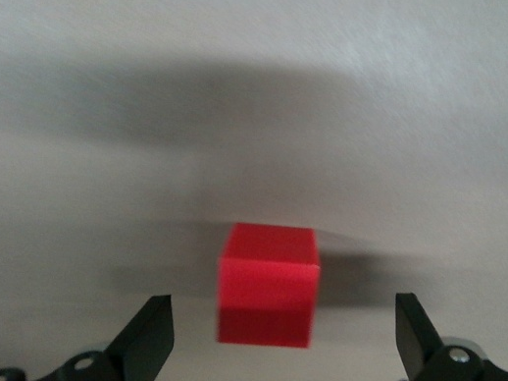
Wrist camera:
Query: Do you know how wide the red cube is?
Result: Side to side, the width of the red cube is about 3.4 cm.
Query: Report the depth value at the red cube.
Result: The camera sees the red cube at a depth of 12.8 cm.
